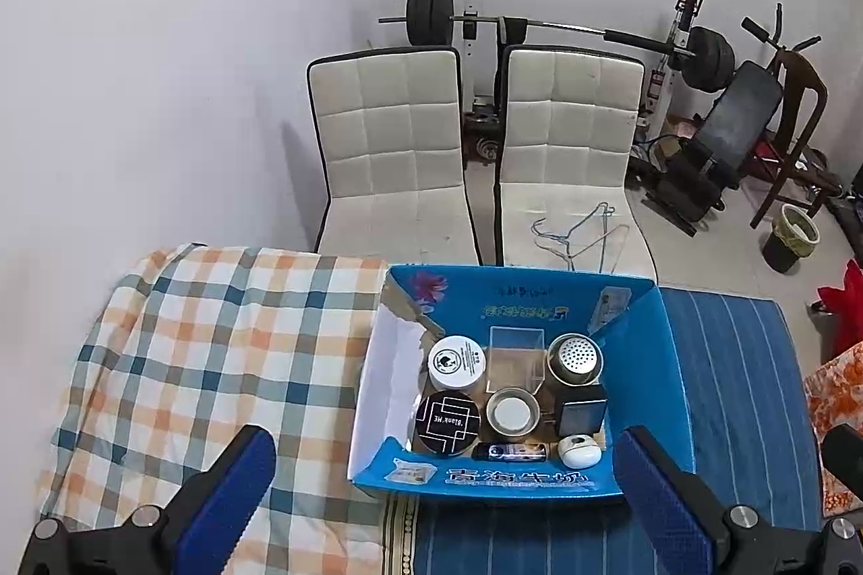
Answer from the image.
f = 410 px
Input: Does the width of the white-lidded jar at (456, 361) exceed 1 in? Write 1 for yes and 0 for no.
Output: 1
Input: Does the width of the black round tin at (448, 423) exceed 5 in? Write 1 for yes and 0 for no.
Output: 0
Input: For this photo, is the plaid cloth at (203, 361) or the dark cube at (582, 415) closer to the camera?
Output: the dark cube
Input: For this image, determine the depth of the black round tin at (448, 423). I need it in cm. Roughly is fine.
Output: 41 cm
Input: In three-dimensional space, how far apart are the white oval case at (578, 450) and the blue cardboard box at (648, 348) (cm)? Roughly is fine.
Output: 14 cm
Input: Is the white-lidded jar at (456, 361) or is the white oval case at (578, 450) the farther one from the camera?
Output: the white-lidded jar
